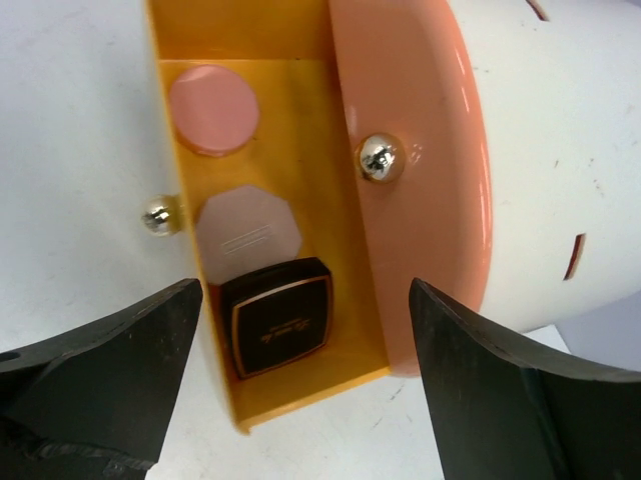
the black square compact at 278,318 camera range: 0.22 metres
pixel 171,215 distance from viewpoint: 0.20 metres
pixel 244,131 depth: 0.24 metres
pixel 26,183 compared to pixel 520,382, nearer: pixel 520,382
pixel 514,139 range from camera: 0.15 metres
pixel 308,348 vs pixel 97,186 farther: pixel 97,186
